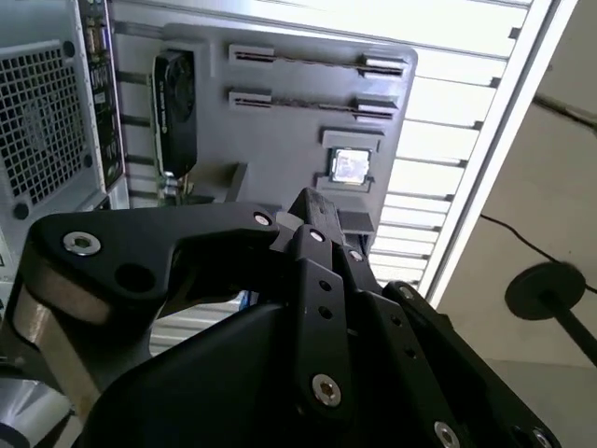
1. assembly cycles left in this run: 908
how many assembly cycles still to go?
908 cycles
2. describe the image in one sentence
A black gripper is held over a slatted metal surface with a gray fixture holding computer parts, next to a metal housing with a mesh grille.
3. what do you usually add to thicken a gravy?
flour or cornstarch
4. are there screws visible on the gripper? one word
Yes
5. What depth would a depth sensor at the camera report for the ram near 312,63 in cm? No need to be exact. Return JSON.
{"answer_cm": 31}
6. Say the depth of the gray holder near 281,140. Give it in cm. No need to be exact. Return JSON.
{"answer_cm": 35}
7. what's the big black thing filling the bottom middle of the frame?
a robot gripper
